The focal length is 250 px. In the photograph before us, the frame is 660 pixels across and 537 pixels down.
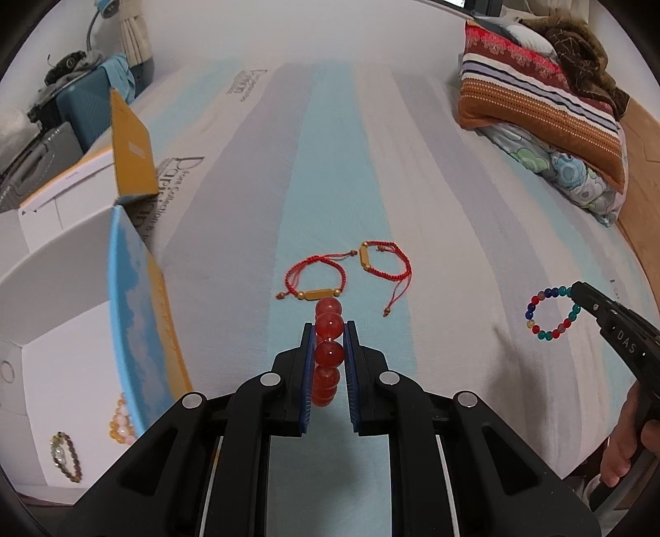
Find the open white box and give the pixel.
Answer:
(61, 297)

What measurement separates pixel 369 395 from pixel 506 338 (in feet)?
0.931

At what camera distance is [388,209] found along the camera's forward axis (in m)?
0.359

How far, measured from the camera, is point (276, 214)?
0.330 metres

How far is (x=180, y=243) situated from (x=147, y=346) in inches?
7.12

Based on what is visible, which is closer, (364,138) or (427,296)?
(427,296)

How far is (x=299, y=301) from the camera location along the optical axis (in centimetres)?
26.0

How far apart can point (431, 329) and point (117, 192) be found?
1.119 feet

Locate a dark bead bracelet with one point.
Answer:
(67, 455)

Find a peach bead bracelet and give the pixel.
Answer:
(121, 426)

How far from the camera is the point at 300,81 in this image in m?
0.656

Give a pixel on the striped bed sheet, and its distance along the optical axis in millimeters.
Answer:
(453,206), 388 millimeters

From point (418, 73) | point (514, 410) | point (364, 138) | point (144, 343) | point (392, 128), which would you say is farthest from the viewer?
point (418, 73)

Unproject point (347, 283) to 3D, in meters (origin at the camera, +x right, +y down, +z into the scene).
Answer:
(0.022, 0.013, 0.278)

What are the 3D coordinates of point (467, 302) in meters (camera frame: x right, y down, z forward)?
(0.172, 0.038, 0.278)

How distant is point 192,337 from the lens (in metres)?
0.227

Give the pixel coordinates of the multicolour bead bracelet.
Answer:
(546, 314)

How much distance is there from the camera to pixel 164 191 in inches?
13.77

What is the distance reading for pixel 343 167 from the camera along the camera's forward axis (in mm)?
414

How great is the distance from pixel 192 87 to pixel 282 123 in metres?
0.485

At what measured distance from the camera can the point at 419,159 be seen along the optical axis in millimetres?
468

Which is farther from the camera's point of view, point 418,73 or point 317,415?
point 418,73

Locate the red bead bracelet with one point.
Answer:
(328, 350)
